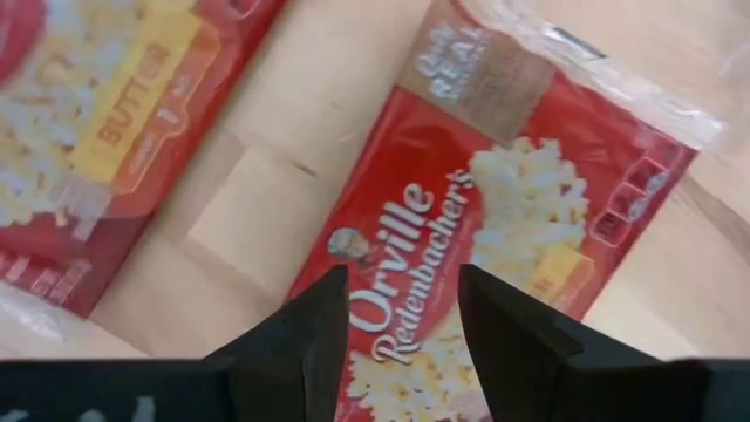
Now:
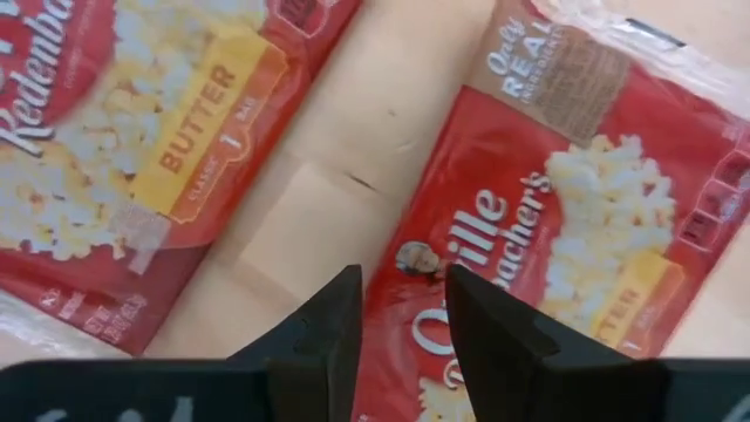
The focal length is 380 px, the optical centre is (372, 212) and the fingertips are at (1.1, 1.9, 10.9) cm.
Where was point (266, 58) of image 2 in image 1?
[199, 36]
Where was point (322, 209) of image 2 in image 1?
[265, 191]
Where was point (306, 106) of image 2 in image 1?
[242, 87]
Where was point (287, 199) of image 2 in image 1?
[230, 179]
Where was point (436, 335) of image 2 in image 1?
[367, 314]
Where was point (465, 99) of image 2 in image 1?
[396, 97]
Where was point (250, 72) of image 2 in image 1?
[184, 49]
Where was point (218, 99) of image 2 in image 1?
[154, 75]
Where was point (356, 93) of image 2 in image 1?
[295, 80]
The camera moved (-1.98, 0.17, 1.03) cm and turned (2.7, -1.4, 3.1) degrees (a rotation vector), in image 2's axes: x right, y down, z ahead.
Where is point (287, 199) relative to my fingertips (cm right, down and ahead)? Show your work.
Match in image 1: (230, 179)
Lens distortion: small
With the camera's turn undone = (230, 179) rotated by (-2.7, 1.4, -3.1) degrees = (240, 205)
Shift in x = 240 - 287 = -47 px
Pixels from centre = 240 - 372 = -132 px
Depth = (focal length · move right - pixels from centre · move ahead) / shift = (380 · (-1.98) - (-132) · 1.03) / (-47) = (-752.4 - (-135.96)) / (-47) = -616.44 / (-47) = 13.1 cm
Right of the camera = (x - centre x) · depth / focal length = (287 - 372) · 13.1 / 380 = -2.9 cm
Down from the camera = (y - centre y) · depth / focal length = (199 - 212) · 13.1 / 380 = -0.4 cm
Offset = (right, down, depth) - fingertips = (-2.9, -0.4, 13.1) - (1.1, 1.9, 10.9) = (-4.0, -2.3, 2.2) cm
Is that point where the fingertips would close? no
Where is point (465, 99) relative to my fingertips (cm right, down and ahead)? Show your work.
Match in image 1: (396, 97)
Lens distortion: small
With the camera's turn undone = (396, 97) rotated by (-2.7, 1.4, -3.1) degrees = (399, 115)
Shift in x = 399 - 465 = -66 px
Pixels from centre = 399 - 372 = 27 px
Depth = (focal length · move right - pixels from centre · move ahead) / shift = (380 · (-1.98) - 27 · 1.03) / (-66) = (-752.4 - 27.81) / (-66) = -780.21 / (-66) = 11.8 cm
Right of the camera = (x - centre x) · depth / focal length = (465 - 372) · 11.8 / 380 = 2.9 cm
Down from the camera = (y - centre y) · depth / focal length = (99 - 212) · 11.8 / 380 = -3.5 cm
Offset = (right, down, depth) - fingertips = (2.9, -3.5, 11.8) - (1.1, 1.9, 10.9) = (1.8, -5.4, 0.9) cm
Is that point where the fingertips would close? no
